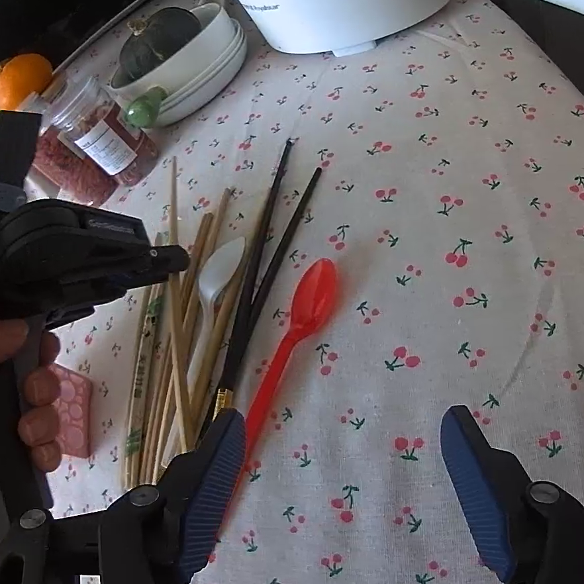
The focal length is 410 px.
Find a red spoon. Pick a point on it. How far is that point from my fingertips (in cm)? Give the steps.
Where the fingertips would meet: pixel (349, 423), depth ≈ 12.9 cm
Red spoon: pixel (307, 309), depth ≈ 22.5 cm
Ahead = object depth − fingertip depth = 22.5 − 12.9 = 9.6 cm
Right of the fingertips ≈ -2.2 cm
Down from the fingertips ≈ -3.7 cm
Total distance = √(ahead² + right² + down²) = √(9.6² + (-2.2)² + (-3.7)²) = 10.5 cm
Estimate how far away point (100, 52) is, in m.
0.429
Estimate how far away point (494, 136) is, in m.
0.240
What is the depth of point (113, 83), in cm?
34.6
